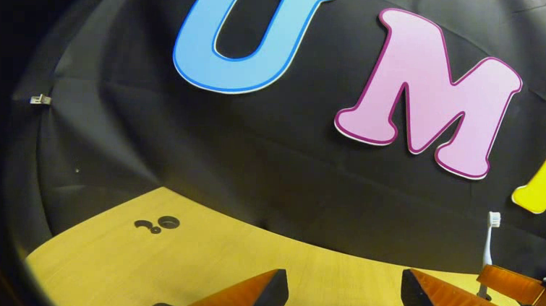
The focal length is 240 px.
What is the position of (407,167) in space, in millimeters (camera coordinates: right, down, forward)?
(259, 29, 393)

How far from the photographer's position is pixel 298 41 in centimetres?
39.0

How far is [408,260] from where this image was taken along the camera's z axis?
1.510 feet

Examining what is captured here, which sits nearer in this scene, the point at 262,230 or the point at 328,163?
the point at 328,163

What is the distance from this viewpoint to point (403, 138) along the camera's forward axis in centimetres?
38.0

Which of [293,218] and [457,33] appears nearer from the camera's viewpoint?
[457,33]

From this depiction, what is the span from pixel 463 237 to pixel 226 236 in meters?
0.584

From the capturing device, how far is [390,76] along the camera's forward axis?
0.362 m

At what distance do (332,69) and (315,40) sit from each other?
2.91 inches

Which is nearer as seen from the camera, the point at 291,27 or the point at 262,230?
the point at 291,27

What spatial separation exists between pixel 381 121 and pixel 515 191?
0.408m

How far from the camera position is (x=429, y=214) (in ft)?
1.324

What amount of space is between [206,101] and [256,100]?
0.119 m

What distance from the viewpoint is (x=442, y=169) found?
36.9 cm

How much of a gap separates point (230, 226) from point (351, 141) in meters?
0.374

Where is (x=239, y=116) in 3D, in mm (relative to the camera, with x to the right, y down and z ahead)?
(-72, -83, 466)

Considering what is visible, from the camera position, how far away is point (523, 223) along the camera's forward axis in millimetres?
310

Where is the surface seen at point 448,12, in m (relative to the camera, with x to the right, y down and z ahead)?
(0.318, -0.356, 0.292)

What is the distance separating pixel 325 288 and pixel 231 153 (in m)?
0.379

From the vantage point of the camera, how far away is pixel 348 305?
0.338 metres

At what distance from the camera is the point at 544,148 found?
260 millimetres
